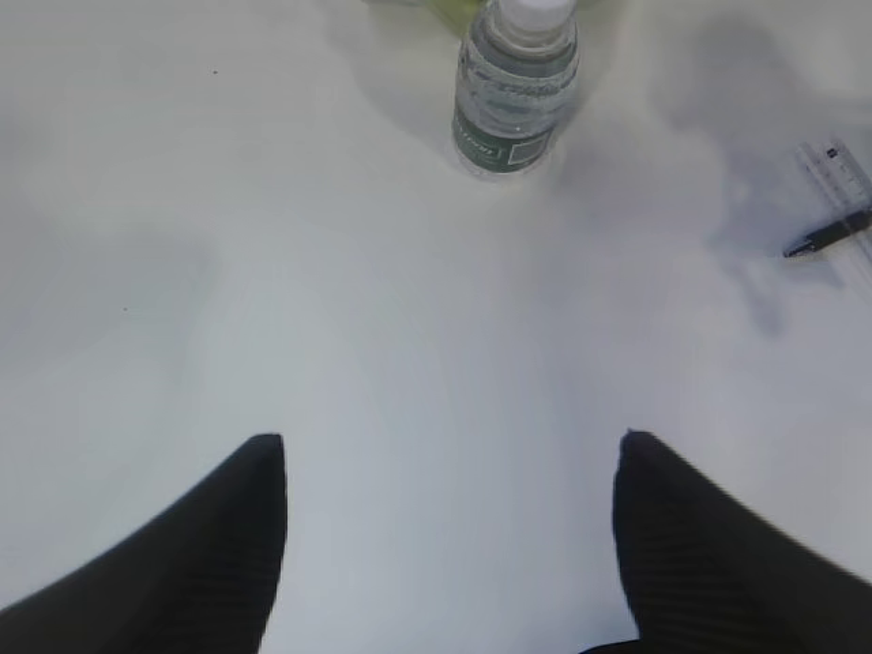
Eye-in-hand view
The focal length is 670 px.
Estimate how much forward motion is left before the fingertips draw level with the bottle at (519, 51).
212 mm

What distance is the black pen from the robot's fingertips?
399 mm

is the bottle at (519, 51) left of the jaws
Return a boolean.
False

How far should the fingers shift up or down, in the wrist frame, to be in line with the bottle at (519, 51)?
Up 71 mm

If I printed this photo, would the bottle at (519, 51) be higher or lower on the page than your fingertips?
Higher

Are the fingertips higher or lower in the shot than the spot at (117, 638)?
Higher

